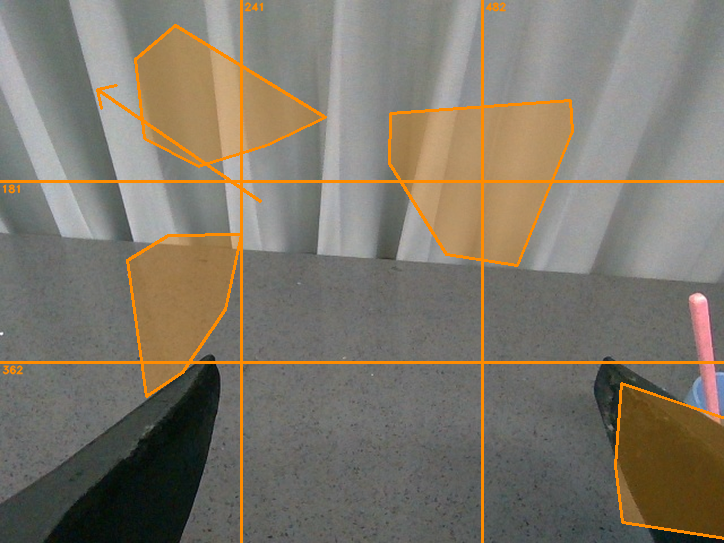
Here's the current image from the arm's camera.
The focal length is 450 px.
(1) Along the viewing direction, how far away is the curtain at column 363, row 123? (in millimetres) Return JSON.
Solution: {"value_mm": 552}
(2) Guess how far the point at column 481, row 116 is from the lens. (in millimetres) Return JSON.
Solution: {"value_mm": 556}
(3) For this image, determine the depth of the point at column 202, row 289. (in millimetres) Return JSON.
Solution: {"value_mm": 597}
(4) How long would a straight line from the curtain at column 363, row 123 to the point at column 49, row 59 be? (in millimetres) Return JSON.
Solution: {"value_mm": 405}
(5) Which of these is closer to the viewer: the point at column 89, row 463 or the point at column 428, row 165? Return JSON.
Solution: {"value": "point at column 89, row 463"}
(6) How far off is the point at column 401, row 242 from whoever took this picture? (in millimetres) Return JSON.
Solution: {"value_mm": 656}
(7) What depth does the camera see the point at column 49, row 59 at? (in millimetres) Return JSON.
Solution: {"value_mm": 563}
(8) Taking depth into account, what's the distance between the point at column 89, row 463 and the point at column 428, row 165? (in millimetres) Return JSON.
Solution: {"value_mm": 555}
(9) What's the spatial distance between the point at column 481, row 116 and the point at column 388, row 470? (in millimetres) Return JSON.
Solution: {"value_mm": 422}
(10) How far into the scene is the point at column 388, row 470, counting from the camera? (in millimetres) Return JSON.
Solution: {"value_mm": 378}
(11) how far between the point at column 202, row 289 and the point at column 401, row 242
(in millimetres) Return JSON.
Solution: {"value_mm": 283}
